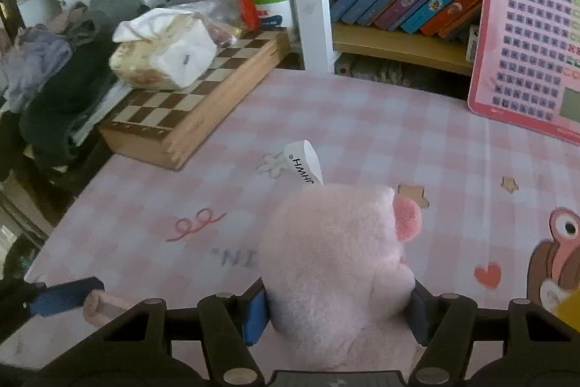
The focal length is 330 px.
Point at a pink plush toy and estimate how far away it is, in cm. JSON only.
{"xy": [338, 262], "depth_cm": 11.0}
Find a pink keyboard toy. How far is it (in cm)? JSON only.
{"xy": [579, 56], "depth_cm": 29.1}
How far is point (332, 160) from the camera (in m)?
0.339
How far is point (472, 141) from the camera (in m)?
0.347
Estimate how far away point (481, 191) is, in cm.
30.3
